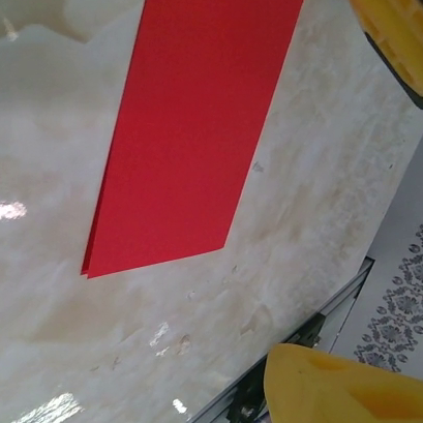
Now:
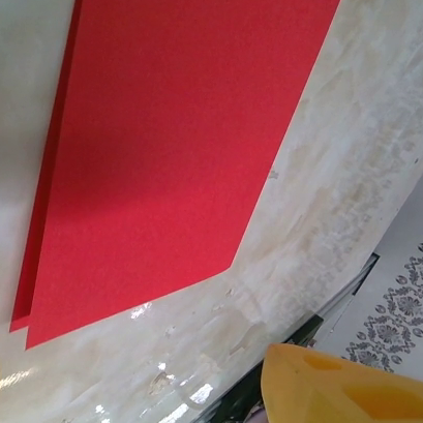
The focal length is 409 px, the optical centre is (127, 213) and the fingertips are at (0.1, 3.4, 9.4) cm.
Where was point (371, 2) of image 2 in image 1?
[316, 42]
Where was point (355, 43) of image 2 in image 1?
[309, 70]
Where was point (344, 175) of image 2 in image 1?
[321, 174]
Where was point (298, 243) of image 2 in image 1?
[289, 232]
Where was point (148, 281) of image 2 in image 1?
[166, 245]
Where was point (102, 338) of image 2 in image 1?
[145, 287]
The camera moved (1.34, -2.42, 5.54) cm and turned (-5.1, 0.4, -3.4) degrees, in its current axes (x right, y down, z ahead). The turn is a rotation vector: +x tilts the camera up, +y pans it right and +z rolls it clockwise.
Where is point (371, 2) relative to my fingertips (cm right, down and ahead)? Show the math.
In image 1: (316, 42)
Lens distortion: small
Corrected for the turn = (316, 42) rotated by (5.1, -0.4, 3.4) degrees = (332, 10)
Disparity in x = 332 - 371 = -39 px
Pixels from centre = 332 - 127 = 205 px
Depth = (focal length * move right - pixels from centre * move ahead) / disparity = (409 * 1.34 - 205 * 5.54) / (-39) = (548.06 - 1135.7) / (-39) = -587.64 / (-39) = 15.1 cm
Right of the camera ≈ 9.1 cm
Down from the camera ≈ -7.9 cm
From the fingertips = (right, down, depth) - fingertips = (9.1, -7.9, 15.1) - (0.1, 3.4, 9.4) = (9.0, -11.3, 5.7) cm
Between the fingers? no
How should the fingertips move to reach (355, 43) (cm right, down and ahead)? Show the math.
In image 1: (309, 70)
Lens distortion: small
Corrected for the turn = (309, 70) rotated by (5.1, -0.4, 3.4) degrees = (321, 40)
Disparity in x = 321 - 355 = -34 px
Pixels from centre = 321 - 127 = 194 px
Depth = (focal length * move right - pixels from centre * move ahead) / disparity = (409 * 1.34 - 194 * 5.54) / (-34) = (548.06 - 1074.76) / (-34) = -526.7 / (-34) = 15.5 cm
Right of the camera ≈ 8.8 cm
Down from the camera ≈ -6.5 cm
From the fingertips = (right, down, depth) - fingertips = (8.8, -6.5, 15.5) - (0.1, 3.4, 9.4) = (8.7, -9.9, 6.1) cm
Between the fingers? no
